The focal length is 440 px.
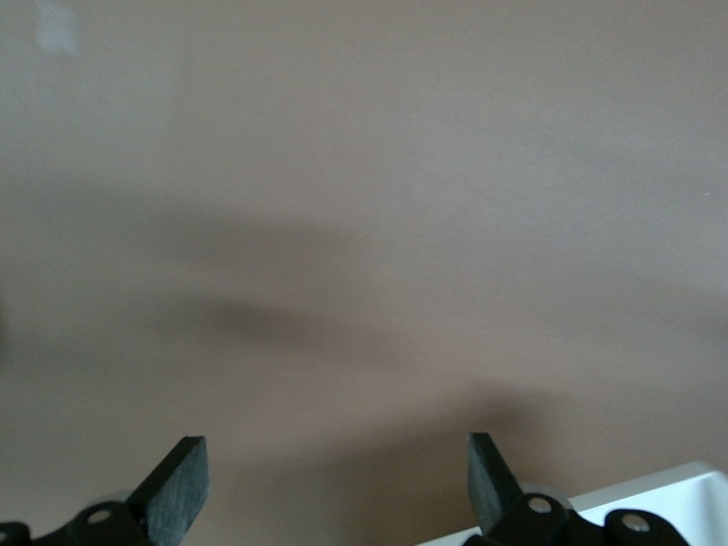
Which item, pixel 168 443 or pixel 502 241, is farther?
pixel 168 443

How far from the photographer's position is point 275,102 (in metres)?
0.329

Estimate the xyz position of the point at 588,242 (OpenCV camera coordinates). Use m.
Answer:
(0.178, -0.028, 0.352)

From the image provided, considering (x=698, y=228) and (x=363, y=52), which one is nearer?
(x=363, y=52)

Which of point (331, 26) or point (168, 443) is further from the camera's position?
point (168, 443)

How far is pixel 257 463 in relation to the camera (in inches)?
14.98

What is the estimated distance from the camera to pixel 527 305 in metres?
0.360

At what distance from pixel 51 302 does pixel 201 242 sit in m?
0.133

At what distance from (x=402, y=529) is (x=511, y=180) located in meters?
0.318

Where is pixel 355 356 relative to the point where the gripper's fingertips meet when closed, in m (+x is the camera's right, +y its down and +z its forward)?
(0.000, 0.003, 0.201)

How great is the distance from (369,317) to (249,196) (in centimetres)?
13.4

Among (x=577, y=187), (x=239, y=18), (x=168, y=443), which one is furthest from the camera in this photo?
(x=168, y=443)

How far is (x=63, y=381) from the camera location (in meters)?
0.364

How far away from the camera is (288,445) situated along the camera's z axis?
1.240ft

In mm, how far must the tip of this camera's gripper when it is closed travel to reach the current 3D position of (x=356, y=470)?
243

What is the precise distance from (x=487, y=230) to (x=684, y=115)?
0.173m

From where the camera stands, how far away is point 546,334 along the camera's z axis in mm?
365

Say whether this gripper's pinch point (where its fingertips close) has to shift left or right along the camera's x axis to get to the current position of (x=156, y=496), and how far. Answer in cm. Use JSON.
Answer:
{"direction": "left", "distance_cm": 4.5}

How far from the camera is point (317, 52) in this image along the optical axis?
323mm

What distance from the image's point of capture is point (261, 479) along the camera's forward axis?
1.257 feet

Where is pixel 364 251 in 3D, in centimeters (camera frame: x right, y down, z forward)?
(-0.2, -2.1, 35.0)

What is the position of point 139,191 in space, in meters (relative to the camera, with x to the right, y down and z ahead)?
(-0.176, -0.067, 0.338)

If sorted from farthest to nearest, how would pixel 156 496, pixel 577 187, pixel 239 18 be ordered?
pixel 577 187
pixel 239 18
pixel 156 496

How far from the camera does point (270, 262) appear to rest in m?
0.350

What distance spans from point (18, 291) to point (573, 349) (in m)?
0.455

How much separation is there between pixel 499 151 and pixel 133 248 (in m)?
0.296

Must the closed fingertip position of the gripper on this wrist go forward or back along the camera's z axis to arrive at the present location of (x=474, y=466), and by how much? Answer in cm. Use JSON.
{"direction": "back", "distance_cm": 2.6}
